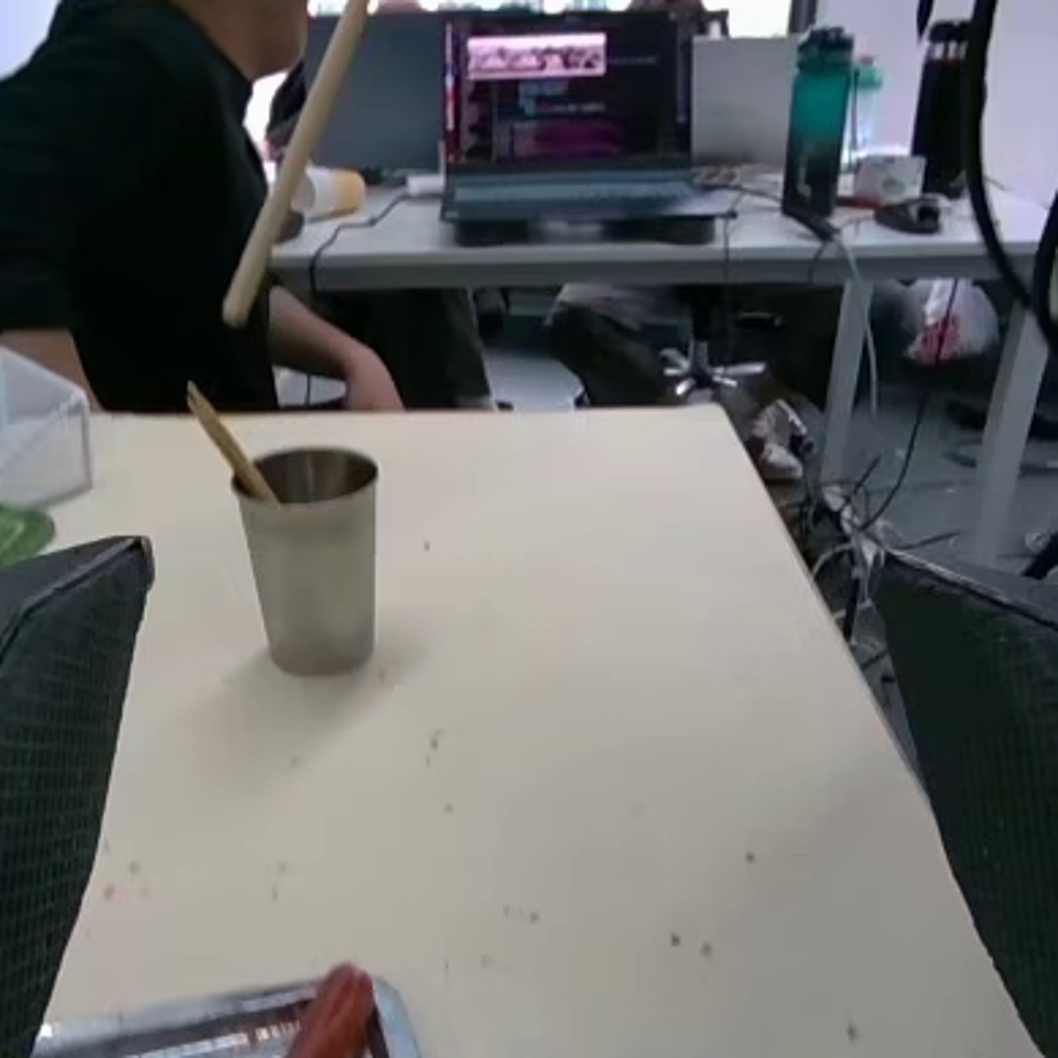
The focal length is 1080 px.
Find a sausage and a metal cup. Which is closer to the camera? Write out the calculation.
Sausage: at (325, 1053), depth ≈ 28.3 cm
Metal cup: at (314, 545), depth ≈ 45.1 cm
Depths: 28.3 < 45.1
Answer: sausage
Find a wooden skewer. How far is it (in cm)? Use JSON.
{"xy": [205, 414], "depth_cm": 44.8}
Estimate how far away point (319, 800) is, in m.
0.404
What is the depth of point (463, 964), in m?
0.331
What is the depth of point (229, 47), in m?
1.016
